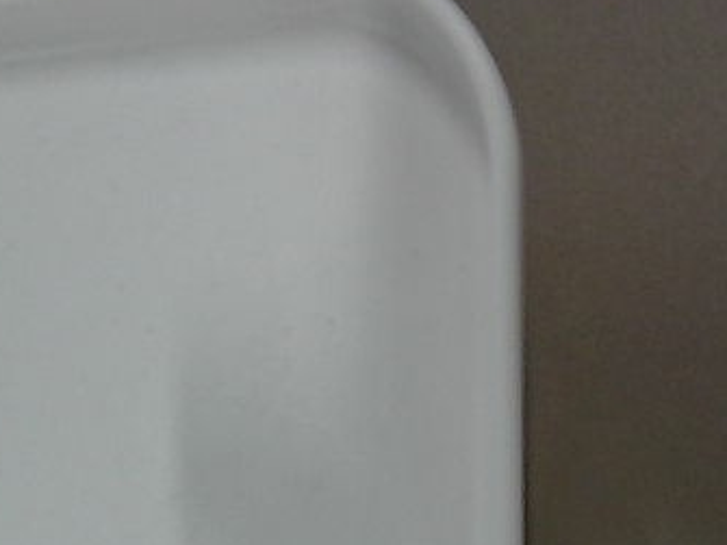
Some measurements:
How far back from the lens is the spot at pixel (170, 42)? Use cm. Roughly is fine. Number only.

21

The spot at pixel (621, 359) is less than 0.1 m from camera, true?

no

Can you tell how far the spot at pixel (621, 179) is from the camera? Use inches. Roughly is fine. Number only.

7

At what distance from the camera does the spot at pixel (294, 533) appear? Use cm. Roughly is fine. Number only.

20

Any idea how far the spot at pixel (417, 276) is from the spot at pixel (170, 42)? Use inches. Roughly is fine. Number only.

3

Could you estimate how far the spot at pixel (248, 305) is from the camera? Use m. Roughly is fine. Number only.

0.20

